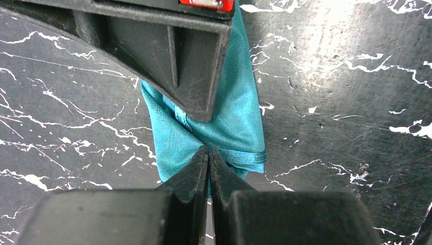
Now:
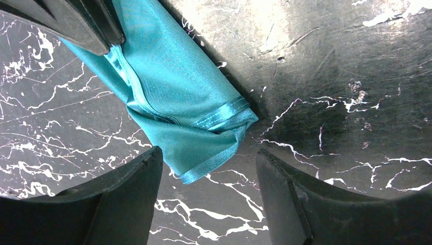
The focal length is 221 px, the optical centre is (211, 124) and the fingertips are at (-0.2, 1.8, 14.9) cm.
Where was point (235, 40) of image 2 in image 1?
[291, 92]
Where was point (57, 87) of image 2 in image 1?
[38, 34]
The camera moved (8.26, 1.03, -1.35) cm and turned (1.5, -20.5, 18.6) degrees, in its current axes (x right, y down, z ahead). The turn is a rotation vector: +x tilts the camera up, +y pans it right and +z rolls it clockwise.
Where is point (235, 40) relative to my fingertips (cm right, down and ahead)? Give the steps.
Same point in image 1: (291, 92)
Lens distortion: small
Without the rotation = (291, 92) rotated by (-1.5, 20.5, -18.6) degrees = (378, 48)
Shift in x = 378 − 235 = 143 px
Pixels from centre = 378 − 211 = 167 px
Depth = (focal length × move right − pixels from centre × move ahead) / shift = (221 × 8.26 − 167 × (-1.35)) / 143 = (1825.46 − (-225.45)) / 143 = 2050.91 / 143 = 14.3 cm
Right of the camera = (x − centre x) × depth / focal length = (235 − 211) × 14.3 / 221 = 1.6 cm
Down from the camera = (y − centre y) × depth / focal length = (40 − 124) × 14.3 / 221 = -5.4 cm
From the fingertips = (right, down, depth) − fingertips = (1.6, -5.4, 14.3) − (-0.2, 1.8, 14.9) = (1.8, -7.2, -0.6) cm
Would closing now pinch that exact spot? no
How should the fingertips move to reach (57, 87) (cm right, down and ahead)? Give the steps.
Same point in image 1: (38, 34)
Lens distortion: small
Without the rotation = (38, 34) rotated by (-1.5, 20.5, -18.6) degrees = (127, 94)
Shift in x = 127 − 57 = 70 px
Pixels from centre = 127 − 211 = -84 px
Depth = (focal length × move right − pixels from centre × move ahead) / shift = (221 × 8.26 − (-84) × (-1.35)) / 70 = (1825.46 − 113.4) / 70 = 1712.06 / 70 = 24.5 cm
Right of the camera ≈ -17.3 cm
Down from the camera ≈ -4.2 cm
From the fingertips = (right, down, depth) − fingertips = (-17.3, -4.2, 24.5) − (-0.2, 1.8, 14.9) = (-17.1, -6.0, 9.6) cm
Would closing now pinch that exact spot? no
